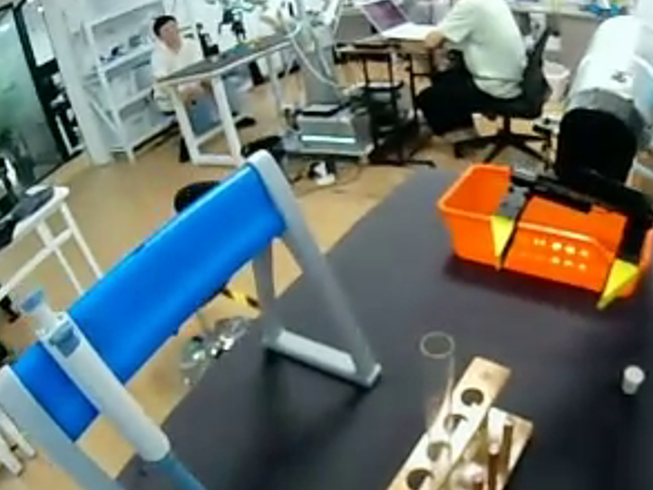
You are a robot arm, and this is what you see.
(1) From this vantage point, how far off is point (631,18)?
(A) 12.5 cm
(B) 43.2 cm
(C) 23.3 cm
Solution: (B) 43.2 cm
(2) Now determine: point (533,79) or point (400,426), which is farther from the camera?
(A) point (400,426)
(B) point (533,79)
Solution: (B) point (533,79)
(3) Estimate the true distance between point (636,402) and point (400,426).
(A) 17.4 cm
(B) 60.7 cm
(C) 40.0 cm
(D) 26.4 cm
Solution: (D) 26.4 cm
(4) how far between point (121,324) and point (533,79)
(A) 236.1 cm
(B) 466.3 cm
(C) 655.3 cm
(D) 331.8 cm
Solution: (A) 236.1 cm
(5) hey which is further back, point (121,324) or point (440,252)
(A) point (121,324)
(B) point (440,252)
Solution: (B) point (440,252)
